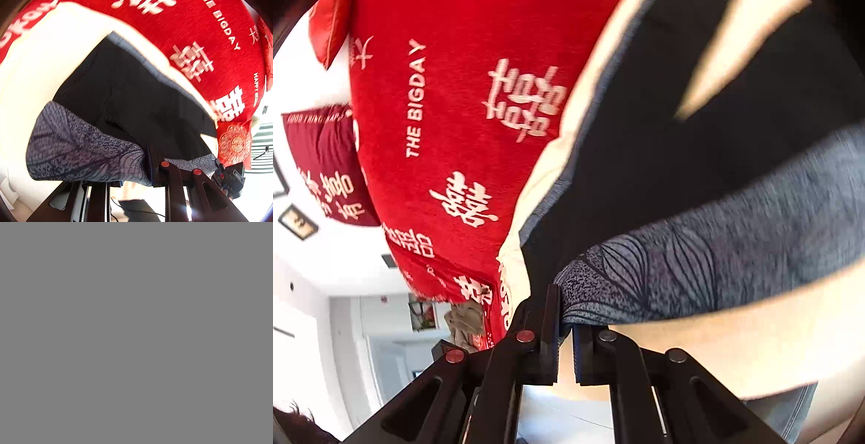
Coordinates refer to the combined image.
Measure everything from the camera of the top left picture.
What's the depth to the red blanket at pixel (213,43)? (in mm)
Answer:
250
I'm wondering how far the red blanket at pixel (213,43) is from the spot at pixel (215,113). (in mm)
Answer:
516
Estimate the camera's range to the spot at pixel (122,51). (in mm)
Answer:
230
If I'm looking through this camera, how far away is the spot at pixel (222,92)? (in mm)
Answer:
427
